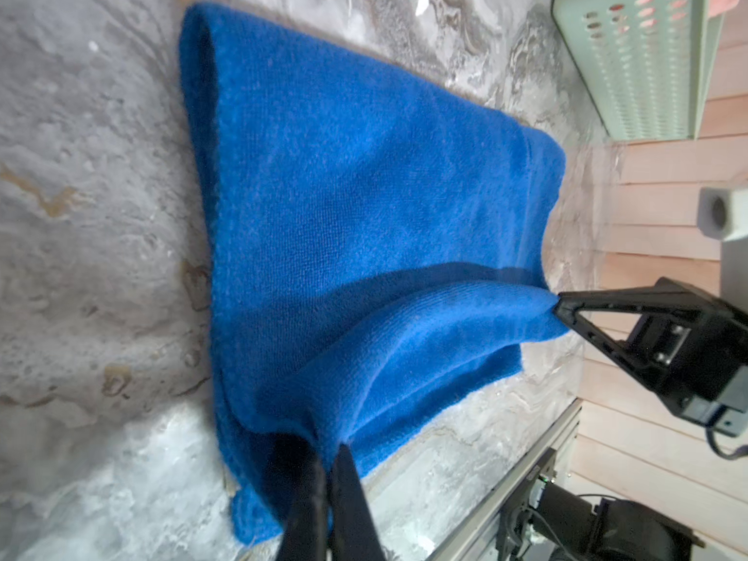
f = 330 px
- Going by the photo, to move the blue towel at pixel (382, 193) to where the pale green perforated plastic basket at pixel (641, 35) is, would you go right or left?
Options: right | left
- right
- Which way, up or down in the image, would the blue towel at pixel (382, 193) have to slide to end up at the pale green perforated plastic basket at pixel (641, 35)?
Options: down | up
- up
- Does the pale green perforated plastic basket at pixel (641, 35) have to move farther from or closer to the camera to get to the blue towel at pixel (382, 193)?
Options: closer | farther
- closer
